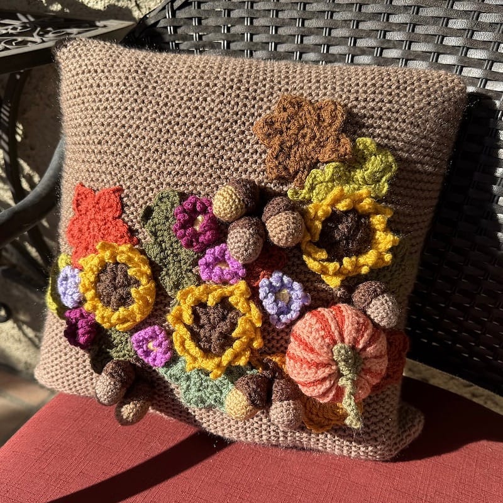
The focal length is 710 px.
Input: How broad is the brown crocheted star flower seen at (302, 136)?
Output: About 0.086 m across.
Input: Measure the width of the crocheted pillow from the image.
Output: About 0.425 m across.
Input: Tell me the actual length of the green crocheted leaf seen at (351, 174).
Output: My estimate is 0.112 m.
